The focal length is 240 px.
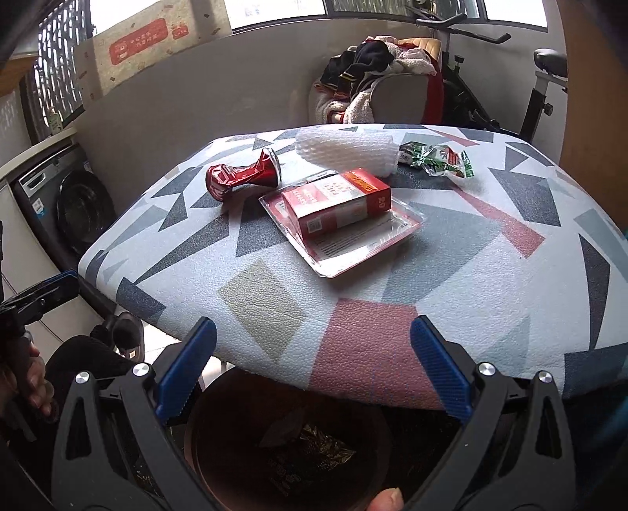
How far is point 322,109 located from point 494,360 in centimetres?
117.0

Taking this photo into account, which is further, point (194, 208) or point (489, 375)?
point (194, 208)

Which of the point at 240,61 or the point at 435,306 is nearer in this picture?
the point at 435,306

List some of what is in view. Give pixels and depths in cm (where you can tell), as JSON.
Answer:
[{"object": "dark crinkled wrapper", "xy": [314, 442], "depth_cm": 32.9}, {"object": "flat clear plastic blister tray", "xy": [345, 252]}, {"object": "round brown bin", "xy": [287, 440], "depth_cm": 33.4}, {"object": "washing machine", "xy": [75, 201]}, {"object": "white foam net sleeve", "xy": [345, 151]}]

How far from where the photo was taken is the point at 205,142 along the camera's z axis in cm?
115.7

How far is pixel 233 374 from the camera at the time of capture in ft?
0.978

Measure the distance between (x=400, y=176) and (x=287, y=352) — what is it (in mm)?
255

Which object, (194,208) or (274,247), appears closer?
(274,247)

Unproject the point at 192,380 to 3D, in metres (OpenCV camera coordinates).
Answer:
(-0.050, 0.053, 0.080)

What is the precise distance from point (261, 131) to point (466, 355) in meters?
1.385

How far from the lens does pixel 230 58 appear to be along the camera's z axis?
89.3 cm

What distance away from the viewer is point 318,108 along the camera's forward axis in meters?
1.028

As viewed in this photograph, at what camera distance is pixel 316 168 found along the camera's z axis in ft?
1.168

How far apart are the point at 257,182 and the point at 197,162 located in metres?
0.371

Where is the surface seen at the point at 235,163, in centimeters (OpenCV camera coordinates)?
(-16.4, -18.5, 46.1)

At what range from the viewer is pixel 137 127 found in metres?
0.944

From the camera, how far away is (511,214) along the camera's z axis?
200 mm

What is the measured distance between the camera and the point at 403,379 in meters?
0.122
